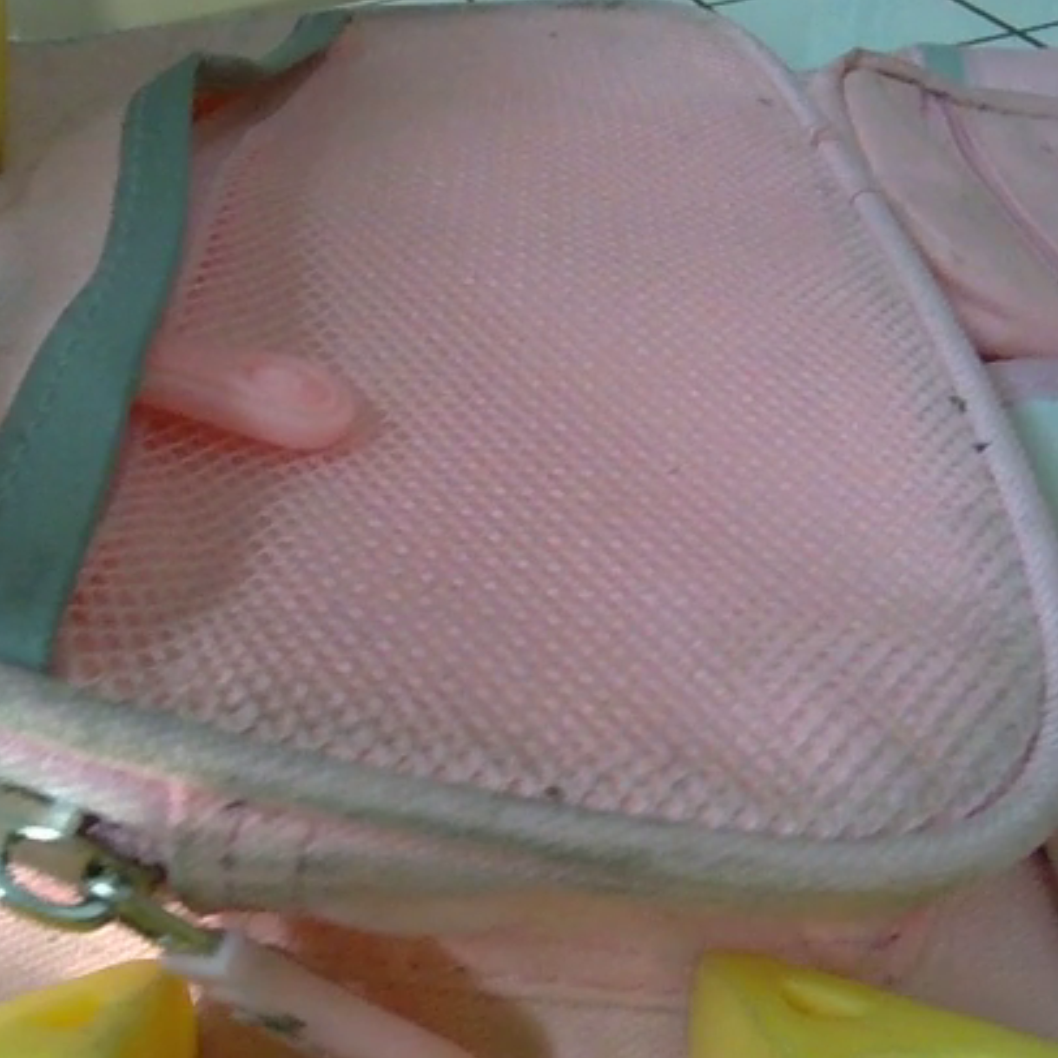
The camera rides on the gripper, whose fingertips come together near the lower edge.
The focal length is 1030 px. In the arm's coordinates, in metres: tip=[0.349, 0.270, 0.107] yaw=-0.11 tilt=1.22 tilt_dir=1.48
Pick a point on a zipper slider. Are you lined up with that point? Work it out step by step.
Zipper slider: at (32, 829)
Spot straight below the gripper: (433, 1011)
Error right in the image ≈ -0.029 m
Error up in the image ≈ 0.004 m
Image right, in the arm's axes = (cos(yaw), sin(yaw)) = (cos(-0.11), sin(-0.11)) = (0.994, -0.110)
Image up, in the arm's axes = (-sin(yaw), cos(yaw)) = (0.110, 0.994)
Move = error right × image right + error up × image up = -0.029 × (0.994, -0.110) + 0.004 × (0.110, 0.994) = (-0.028, 0.007) m
Target = tip + move = (0.349, 0.270) + (-0.028, 0.007) = (0.321, 0.277) m
Distance to move = √((-0.028)² + 0.007²) = 0.029 m
Lined up (within 0.02 m)? 0.029 ≥ 0.02, so no
